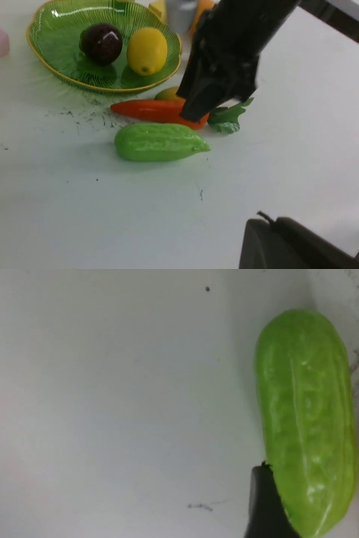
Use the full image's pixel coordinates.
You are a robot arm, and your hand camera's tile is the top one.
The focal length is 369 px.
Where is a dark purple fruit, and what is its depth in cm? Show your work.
Location: (102, 37)
Opposite edges: (84, 29), (119, 55)
Apparent size = √((119 − 84)² + (55 − 29)²) = 44 px
Actual size ≈ 6.4 cm
Depth = focal length × actual size / apparent size = 369 × 6.4 / 44 = 53.7 cm
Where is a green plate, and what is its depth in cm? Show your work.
Location: (41, 45)
Opposite edges: (31, 47), (180, 47)
Apparent size = 180 − 31 = 149 px
Actual size ≈ 23.6 cm
Depth = focal length × actual size / apparent size = 369 × 23.6 / 149 = 58.4 cm
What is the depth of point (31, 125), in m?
0.51
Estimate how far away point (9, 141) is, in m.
0.48
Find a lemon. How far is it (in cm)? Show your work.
Location: (147, 50)
Opposite edges: (145, 76), (149, 27)
Apparent size = √((149 − 145)² + (76 − 27)²) = 49 px
Actual size ≈ 7.6 cm
Depth = focal length × actual size / apparent size = 369 × 7.6 / 49 = 57.2 cm
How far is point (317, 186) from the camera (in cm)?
51.7
